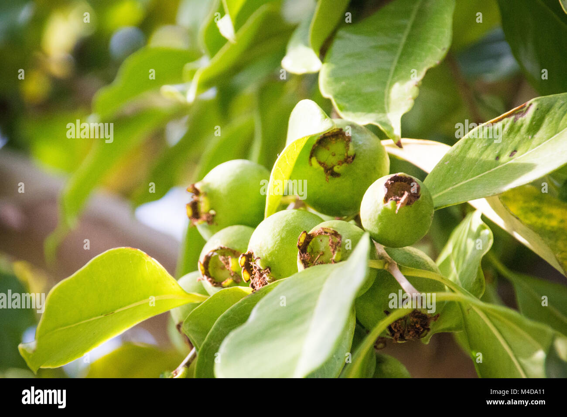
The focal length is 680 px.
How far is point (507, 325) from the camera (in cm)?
20.4
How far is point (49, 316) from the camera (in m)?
0.228
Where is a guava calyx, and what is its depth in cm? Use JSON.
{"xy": [332, 152], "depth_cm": 22.8}
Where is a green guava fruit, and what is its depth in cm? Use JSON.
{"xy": [340, 168], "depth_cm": 22.9}
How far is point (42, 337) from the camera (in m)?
0.229
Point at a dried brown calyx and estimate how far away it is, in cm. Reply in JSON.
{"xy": [411, 326], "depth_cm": 21.5}
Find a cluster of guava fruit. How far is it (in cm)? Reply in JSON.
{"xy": [305, 228], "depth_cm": 21.7}
